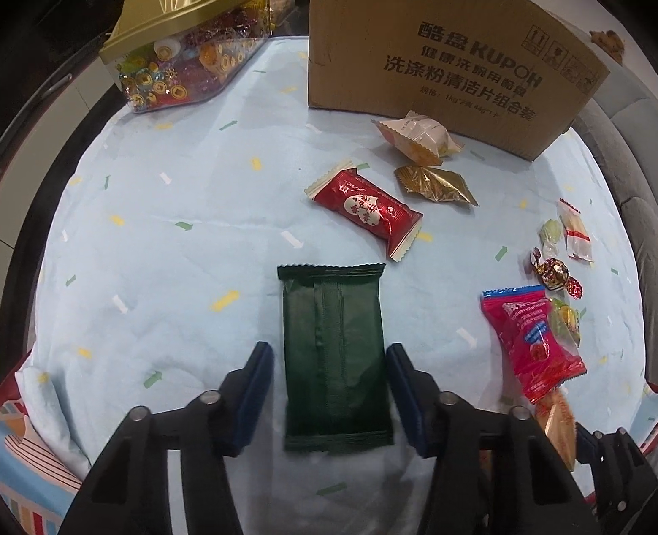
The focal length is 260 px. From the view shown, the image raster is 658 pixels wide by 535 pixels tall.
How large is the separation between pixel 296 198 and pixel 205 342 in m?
0.097

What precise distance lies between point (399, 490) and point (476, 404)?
0.065 meters

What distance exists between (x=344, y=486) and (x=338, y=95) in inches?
9.97

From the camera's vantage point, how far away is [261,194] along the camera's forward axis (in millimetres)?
151

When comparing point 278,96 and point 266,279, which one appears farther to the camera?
point 278,96

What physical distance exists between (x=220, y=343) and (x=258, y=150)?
129mm

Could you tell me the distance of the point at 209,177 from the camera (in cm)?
15.4

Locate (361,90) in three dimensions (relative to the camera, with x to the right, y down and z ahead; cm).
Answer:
(2.4, -13.4, 16.1)

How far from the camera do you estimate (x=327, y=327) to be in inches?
4.83

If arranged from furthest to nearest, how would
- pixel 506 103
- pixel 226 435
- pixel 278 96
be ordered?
pixel 278 96 → pixel 506 103 → pixel 226 435

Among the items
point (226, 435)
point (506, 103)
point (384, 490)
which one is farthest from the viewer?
point (506, 103)

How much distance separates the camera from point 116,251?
0.132 meters

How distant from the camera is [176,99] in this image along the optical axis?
17.7cm

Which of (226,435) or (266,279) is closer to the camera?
(226,435)

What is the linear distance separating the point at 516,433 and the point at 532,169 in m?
0.254

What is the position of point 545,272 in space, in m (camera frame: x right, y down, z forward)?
(0.156, 0.001, 0.138)

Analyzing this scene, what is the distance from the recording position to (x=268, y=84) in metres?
0.197

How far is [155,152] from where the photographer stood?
162 mm

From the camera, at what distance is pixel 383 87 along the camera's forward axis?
157 mm

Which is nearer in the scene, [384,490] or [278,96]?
[384,490]

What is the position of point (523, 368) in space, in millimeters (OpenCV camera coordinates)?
(104, 52, 102)

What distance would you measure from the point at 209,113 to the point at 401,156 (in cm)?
16.4

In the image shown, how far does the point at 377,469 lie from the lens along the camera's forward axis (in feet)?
0.331
